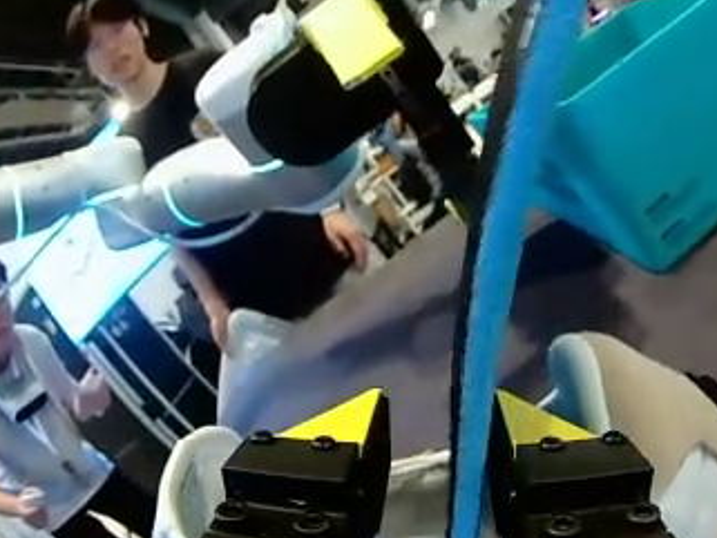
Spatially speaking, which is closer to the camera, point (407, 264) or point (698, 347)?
point (698, 347)

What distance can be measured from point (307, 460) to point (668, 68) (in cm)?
29.8

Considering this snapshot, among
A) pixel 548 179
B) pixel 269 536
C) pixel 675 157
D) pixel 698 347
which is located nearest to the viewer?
pixel 269 536

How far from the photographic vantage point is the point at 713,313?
210 mm

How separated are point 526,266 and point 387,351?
0.185m

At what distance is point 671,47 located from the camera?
22.5 centimetres

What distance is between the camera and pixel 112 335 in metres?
2.662

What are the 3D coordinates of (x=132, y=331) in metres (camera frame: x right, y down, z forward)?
(-1.512, 0.438, 2.868)

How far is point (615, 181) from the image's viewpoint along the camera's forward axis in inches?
10.18

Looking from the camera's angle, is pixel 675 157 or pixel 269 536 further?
pixel 675 157

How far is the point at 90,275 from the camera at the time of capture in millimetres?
2145

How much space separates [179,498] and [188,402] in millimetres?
3211

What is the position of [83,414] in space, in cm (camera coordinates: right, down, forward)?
(-92.7, 49.3, 132.3)

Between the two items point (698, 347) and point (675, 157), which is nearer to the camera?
point (698, 347)

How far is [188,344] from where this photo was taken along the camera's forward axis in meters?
3.459

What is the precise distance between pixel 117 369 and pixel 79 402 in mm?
1394

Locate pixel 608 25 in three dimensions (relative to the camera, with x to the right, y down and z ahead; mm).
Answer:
(339, -338, 521)

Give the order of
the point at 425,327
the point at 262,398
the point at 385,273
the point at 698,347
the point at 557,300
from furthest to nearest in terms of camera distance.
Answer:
the point at 385,273 > the point at 262,398 > the point at 425,327 > the point at 557,300 > the point at 698,347

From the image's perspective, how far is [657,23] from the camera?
459 millimetres

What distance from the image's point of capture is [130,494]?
4.538ft

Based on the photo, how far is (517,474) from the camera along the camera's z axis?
77mm

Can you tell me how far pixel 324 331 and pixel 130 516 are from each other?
1245mm

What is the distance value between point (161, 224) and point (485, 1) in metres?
7.470
